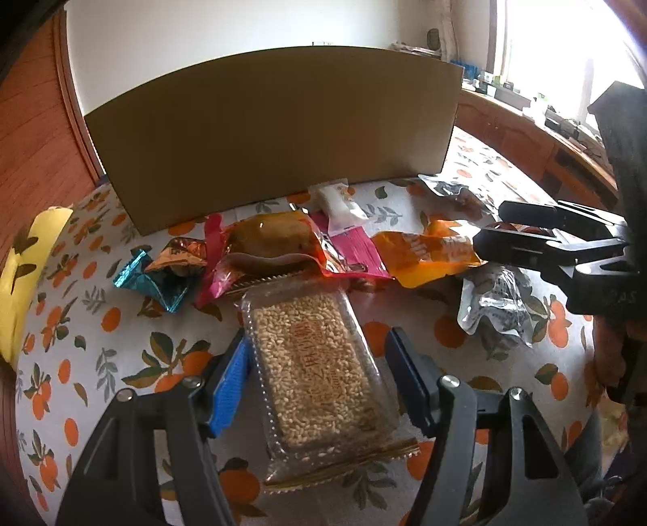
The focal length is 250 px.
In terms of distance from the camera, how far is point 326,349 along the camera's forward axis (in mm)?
101

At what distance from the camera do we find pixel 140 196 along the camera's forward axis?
14.9 cm

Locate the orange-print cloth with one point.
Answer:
(81,364)

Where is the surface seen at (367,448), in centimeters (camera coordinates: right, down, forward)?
(1.8, 6.9, 7.6)

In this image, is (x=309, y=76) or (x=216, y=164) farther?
(x=216, y=164)

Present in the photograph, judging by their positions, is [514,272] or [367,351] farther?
[514,272]

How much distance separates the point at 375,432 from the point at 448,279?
0.349ft

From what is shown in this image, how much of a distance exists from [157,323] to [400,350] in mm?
138

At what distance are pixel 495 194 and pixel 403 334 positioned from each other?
0.735 ft

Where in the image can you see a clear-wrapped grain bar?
[319, 372]

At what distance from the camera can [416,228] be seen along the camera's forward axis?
6.93 inches

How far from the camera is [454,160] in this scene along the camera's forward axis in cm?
26.2

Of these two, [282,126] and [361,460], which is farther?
[282,126]

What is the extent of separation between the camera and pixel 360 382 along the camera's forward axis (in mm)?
92

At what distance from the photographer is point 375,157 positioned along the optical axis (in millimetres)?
195

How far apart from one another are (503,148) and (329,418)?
4.982 feet

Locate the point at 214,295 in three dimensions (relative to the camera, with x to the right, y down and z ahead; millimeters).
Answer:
(-55, 14, 118)

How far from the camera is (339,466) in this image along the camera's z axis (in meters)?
0.072

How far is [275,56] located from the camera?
108 millimetres

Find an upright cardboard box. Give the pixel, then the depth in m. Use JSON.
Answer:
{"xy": [275, 134], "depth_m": 0.154}
